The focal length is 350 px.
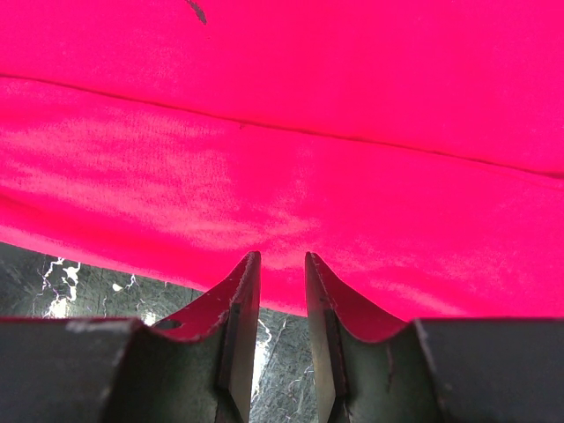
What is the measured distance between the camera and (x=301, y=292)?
0.208m

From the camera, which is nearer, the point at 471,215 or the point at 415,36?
the point at 415,36

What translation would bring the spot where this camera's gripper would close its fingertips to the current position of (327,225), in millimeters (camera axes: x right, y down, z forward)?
(26, -14, 49)

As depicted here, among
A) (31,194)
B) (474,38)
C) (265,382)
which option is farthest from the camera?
(265,382)

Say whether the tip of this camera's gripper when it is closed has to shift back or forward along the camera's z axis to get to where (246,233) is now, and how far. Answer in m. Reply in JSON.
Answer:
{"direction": "forward", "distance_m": 0.055}

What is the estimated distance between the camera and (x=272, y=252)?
0.676 feet

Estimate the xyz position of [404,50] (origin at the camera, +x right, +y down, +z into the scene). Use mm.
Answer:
(58, -80, 166)

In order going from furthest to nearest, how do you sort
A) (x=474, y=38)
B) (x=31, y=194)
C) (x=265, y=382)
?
(x=265, y=382)
(x=31, y=194)
(x=474, y=38)

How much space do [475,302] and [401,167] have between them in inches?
3.77

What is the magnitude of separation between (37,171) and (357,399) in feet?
0.719

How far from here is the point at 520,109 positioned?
0.171 m

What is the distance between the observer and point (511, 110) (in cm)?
17.2

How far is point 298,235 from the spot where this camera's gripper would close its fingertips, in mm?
54

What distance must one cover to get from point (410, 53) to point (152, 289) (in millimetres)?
204

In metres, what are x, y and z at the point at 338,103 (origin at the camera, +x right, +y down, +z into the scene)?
(0.027, -0.057, 0.177)

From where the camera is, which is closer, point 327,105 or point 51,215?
point 327,105

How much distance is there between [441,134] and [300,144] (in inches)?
2.87

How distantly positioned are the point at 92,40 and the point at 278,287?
167 millimetres

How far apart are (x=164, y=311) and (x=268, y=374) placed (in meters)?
0.085

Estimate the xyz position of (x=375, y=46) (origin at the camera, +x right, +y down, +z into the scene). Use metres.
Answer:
(0.044, -0.082, 0.166)

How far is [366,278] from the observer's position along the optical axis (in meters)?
0.207

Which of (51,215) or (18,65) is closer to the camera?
(18,65)

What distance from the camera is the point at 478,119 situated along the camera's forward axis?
0.174m

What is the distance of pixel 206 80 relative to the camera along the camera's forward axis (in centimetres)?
17.7

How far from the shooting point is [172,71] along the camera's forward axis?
0.582ft

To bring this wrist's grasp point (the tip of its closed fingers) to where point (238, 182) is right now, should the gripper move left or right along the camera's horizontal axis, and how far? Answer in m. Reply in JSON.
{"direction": "left", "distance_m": 0.025}

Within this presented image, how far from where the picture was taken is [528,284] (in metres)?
0.198
